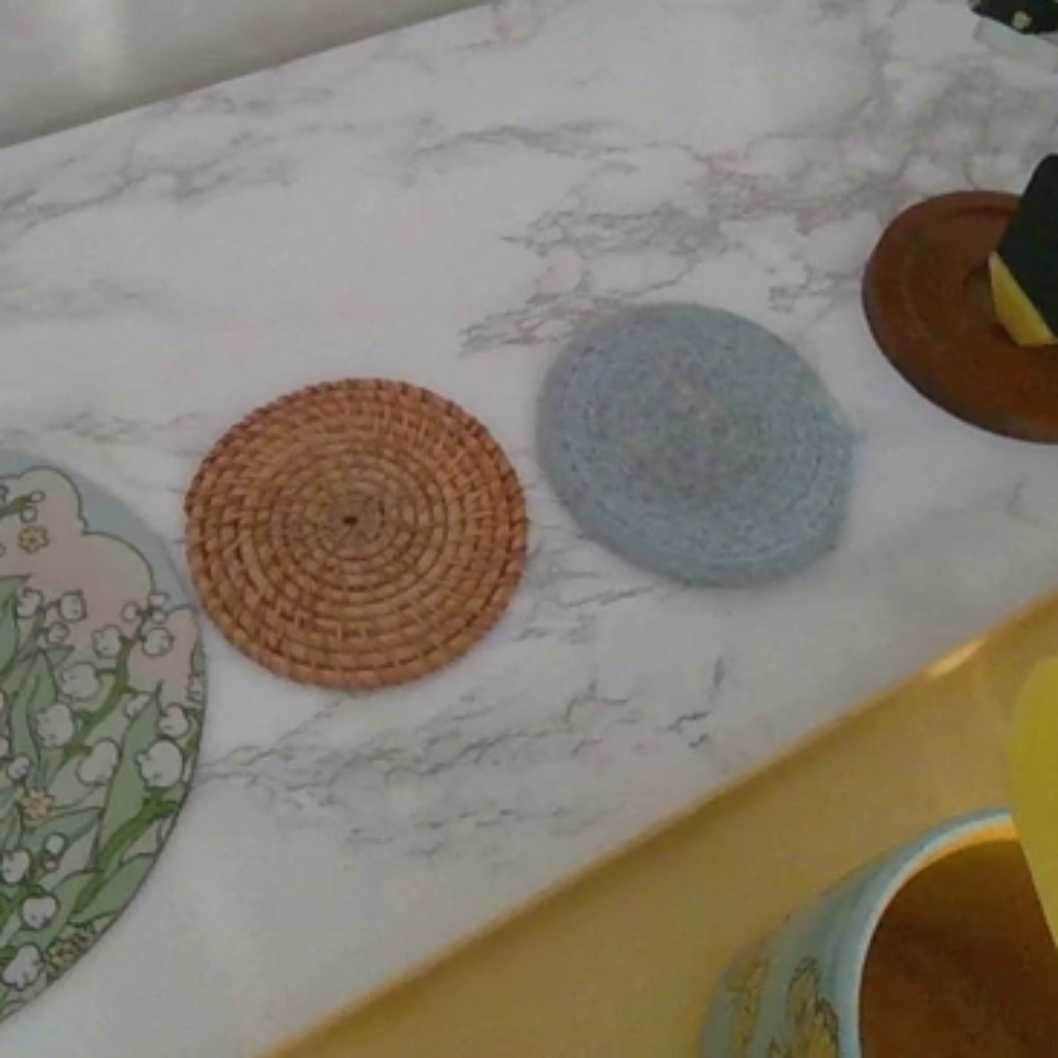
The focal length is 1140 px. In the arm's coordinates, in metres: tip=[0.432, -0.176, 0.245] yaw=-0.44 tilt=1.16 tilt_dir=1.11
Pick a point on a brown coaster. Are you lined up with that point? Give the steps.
Brown coaster: pixel (357, 513)
Where the gripper would land, going straight down: (405, 1032)
Offset right in the image ≈ -0.019 m
Offset up in the image ≈ 0.144 m
Image right, in the arm's axes = (cos(yaw), sin(yaw)) = (cos(-0.44), sin(-0.44)) = (0.905, -0.426)
Image up, in the arm's axes = (-sin(yaw), cos(yaw)) = (0.426, 0.905)
Move = offset right × image right + offset up × image up = -0.019 × (0.905, -0.426) + 0.144 × (0.426, 0.905) = (0.044, 0.138) m
New position = tip + move = (0.432, -0.176) + (0.044, 0.138) = (0.476, -0.038) m
Length of the move = √(0.044² + 0.138²) = 0.145 m
Lined up (within 0.02 m)? 0.145 ≥ 0.02, so no
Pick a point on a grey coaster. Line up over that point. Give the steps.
Grey coaster: pixel (698, 452)
Where the gripper would land, going straight down: (405, 1032)
Offset right in the image ≈ 0.093 m
Offset up in the image ≈ 0.167 m
Image right, in the arm's axes = (cos(yaw), sin(yaw)) = (cos(-0.44), sin(-0.44)) = (0.905, -0.426)
Image up, in the arm's axes = (-sin(yaw), cos(yaw)) = (0.426, 0.905)
Move = offset right × image right + offset up × image up = 0.093 × (0.905, -0.426) + 0.167 × (0.426, 0.905) = (0.155, 0.112) m
New position = tip + move = (0.432, -0.176) + (0.155, 0.112) = (0.587, -0.064) m
Length of the move = √(0.155² + 0.112²) = 0.191 m
Already lined up (within 0.02 m)? 0.191 ≥ 0.02, so no
